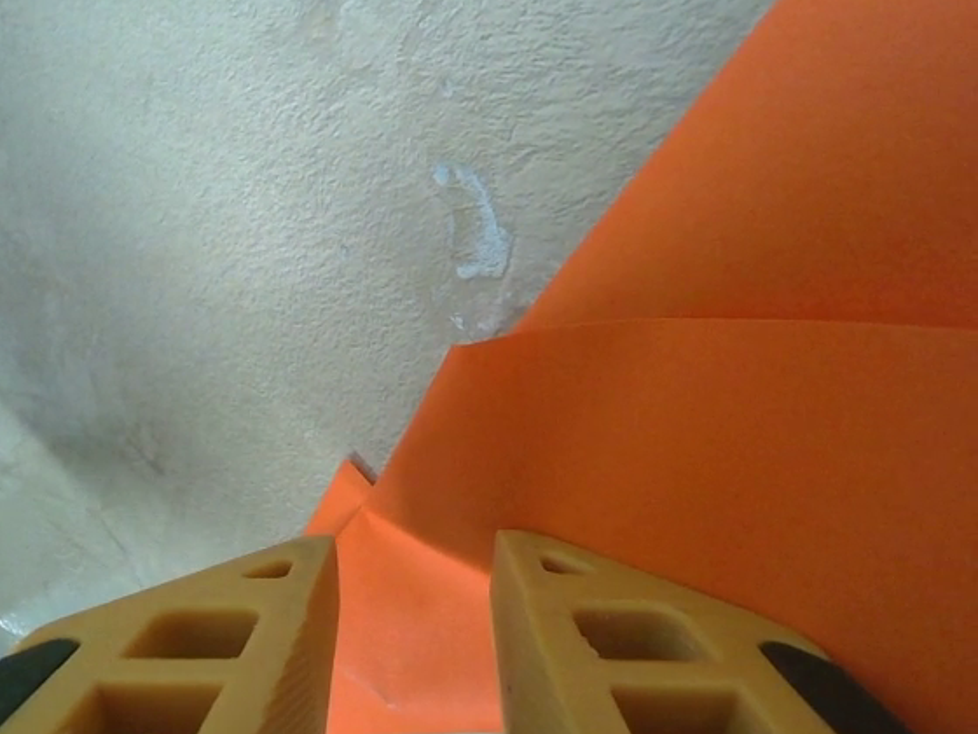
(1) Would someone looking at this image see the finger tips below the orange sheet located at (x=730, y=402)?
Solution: Yes.
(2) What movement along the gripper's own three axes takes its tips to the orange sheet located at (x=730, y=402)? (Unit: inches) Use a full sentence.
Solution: To bring the fingertips to the orange sheet located at (x=730, y=402), the gripper must move 1.1 inches to the right, 1.4 inches up and 0.6 inches back.
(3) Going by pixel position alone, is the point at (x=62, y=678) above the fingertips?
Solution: No.
